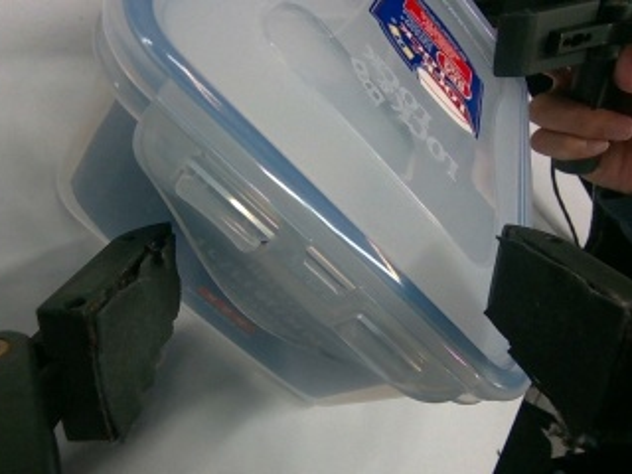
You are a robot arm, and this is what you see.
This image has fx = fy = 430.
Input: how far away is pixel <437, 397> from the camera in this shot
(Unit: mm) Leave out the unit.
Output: 105
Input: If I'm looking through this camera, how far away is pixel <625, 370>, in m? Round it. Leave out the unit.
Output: 0.07
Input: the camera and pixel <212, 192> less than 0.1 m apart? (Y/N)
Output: Y
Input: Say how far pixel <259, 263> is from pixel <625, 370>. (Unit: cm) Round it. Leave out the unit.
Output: 6
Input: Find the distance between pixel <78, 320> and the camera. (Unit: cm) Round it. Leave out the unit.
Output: 6
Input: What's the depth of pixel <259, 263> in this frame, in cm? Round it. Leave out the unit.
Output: 9
